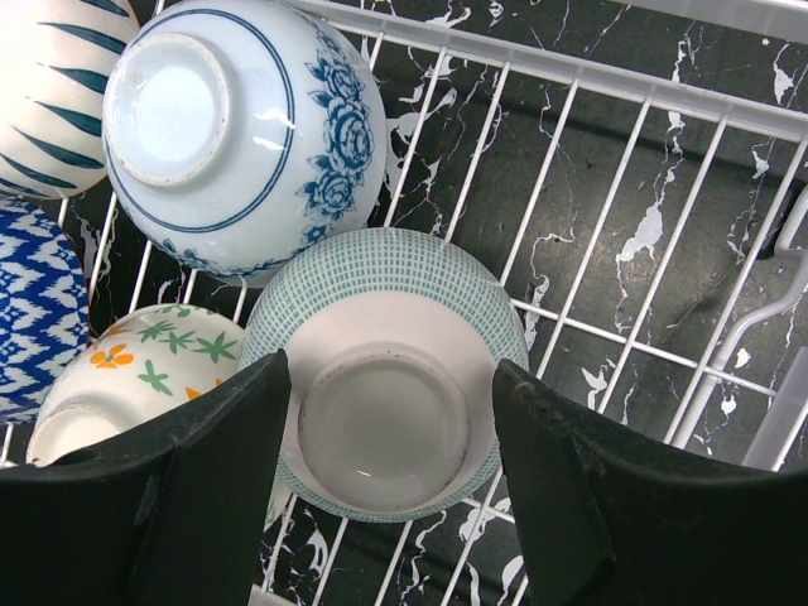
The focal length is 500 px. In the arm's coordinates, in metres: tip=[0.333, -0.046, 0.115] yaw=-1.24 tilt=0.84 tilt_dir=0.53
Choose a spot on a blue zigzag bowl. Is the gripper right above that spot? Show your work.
Blue zigzag bowl: at (32, 316)
Going straight down, the gripper lands at: (388, 369)
Gap right in the picture ≈ -0.161 m
Gap up in the picture ≈ 0.011 m
Picture right, in the arm's axes = (cos(yaw), sin(yaw)) = (cos(-1.24), sin(-1.24)) = (0.325, -0.946)
Picture up, in the arm's axes = (-sin(yaw), cos(yaw)) = (0.946, 0.325)
Move = gap right × picture right + gap up × picture up = -0.161 × (0.325, -0.946) + 0.011 × (0.946, 0.325) = (-0.042, 0.156) m
New position = tip + move = (0.333, -0.046) + (-0.042, 0.156) = (0.291, 0.110) m
Distance to move = √((-0.042)² + 0.156²) = 0.162 m
Lined up (within 0.02 m)? 0.162 ≥ 0.02, so no
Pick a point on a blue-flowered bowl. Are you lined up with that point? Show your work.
Blue-flowered bowl: at (240, 126)
Going straight down, the gripper lands at: (388, 369)
Gap right in the picture ≈ -0.048 m
Gap up in the picture ≈ 0.075 m
Picture right, in the arm's axes = (cos(yaw), sin(yaw)) = (cos(-1.24), sin(-1.24)) = (0.325, -0.946)
Picture up, in the arm's axes = (-sin(yaw), cos(yaw)) = (0.946, 0.325)
Move = gap right × picture right + gap up × picture up = -0.048 × (0.325, -0.946) + 0.075 × (0.946, 0.325) = (0.055, 0.070) m
New position = tip + move = (0.333, -0.046) + (0.055, 0.070) = (0.388, 0.024) m
Distance to move = √(0.055² + 0.070²) = 0.089 m
Lined up (within 0.02 m)? 0.089 ≥ 0.02, so no
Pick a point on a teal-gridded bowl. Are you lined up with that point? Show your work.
Teal-gridded bowl: at (379, 284)
Going straight down, the gripper lands at: (388, 369)
Gap right in the picture ≈ -0.003 m
Gap up in the picture ≈ 0.025 m
Picture right, in the arm's axes = (cos(yaw), sin(yaw)) = (cos(-1.24), sin(-1.24)) = (0.325, -0.946)
Picture up, in the arm's axes = (-sin(yaw), cos(yaw)) = (0.946, 0.325)
Move = gap right × picture right + gap up × picture up = -0.003 × (0.325, -0.946) + 0.025 × (0.946, 0.325) = (0.023, 0.011) m
New position = tip + move = (0.333, -0.046) + (0.023, 0.011) = (0.356, -0.035) m
Distance to move = √(0.023² + 0.011²) = 0.025 m
Lined up (within 0.02 m)? 0.025 ≥ 0.02, so no
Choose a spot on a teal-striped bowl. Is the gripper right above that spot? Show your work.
Teal-striped bowl: at (38, 90)
Going straight down, the gripper lands at: (388, 369)
Gap right in the picture ≈ -0.141 m
Gap up in the picture ≈ 0.099 m
Picture right, in the arm's axes = (cos(yaw), sin(yaw)) = (cos(-1.24), sin(-1.24)) = (0.325, -0.946)
Picture up, in the arm's axes = (-sin(yaw), cos(yaw)) = (0.946, 0.325)
Move = gap right × picture right + gap up × picture up = -0.141 × (0.325, -0.946) + 0.099 × (0.946, 0.325) = (0.048, 0.166) m
New position = tip + move = (0.333, -0.046) + (0.048, 0.166) = (0.381, 0.120) m
Distance to move = √(0.048² + 0.166²) = 0.173 m
Lined up (within 0.02 m)? 0.173 ≥ 0.02, so no
